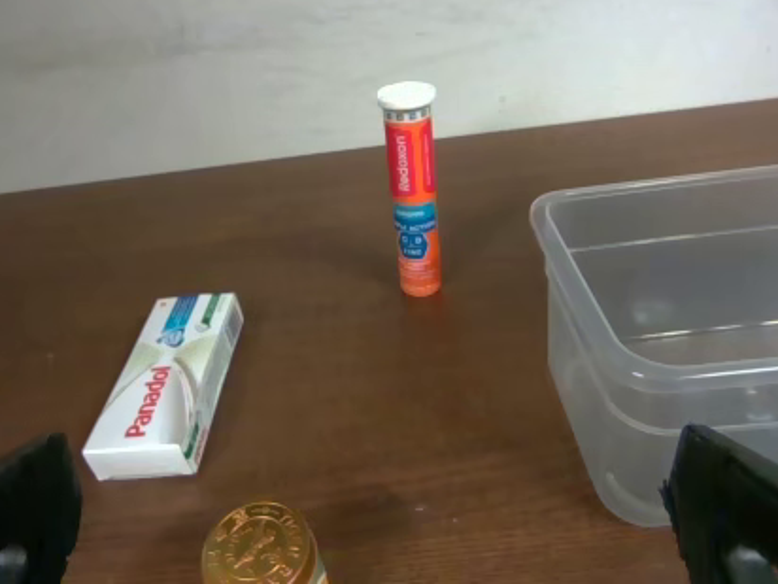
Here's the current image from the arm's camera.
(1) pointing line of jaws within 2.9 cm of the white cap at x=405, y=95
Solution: yes
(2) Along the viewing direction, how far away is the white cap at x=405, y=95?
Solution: 34 cm
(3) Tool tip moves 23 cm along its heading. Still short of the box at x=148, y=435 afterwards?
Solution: no
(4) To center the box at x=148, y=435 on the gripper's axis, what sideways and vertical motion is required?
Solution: left by 11 cm, then down by 14 cm
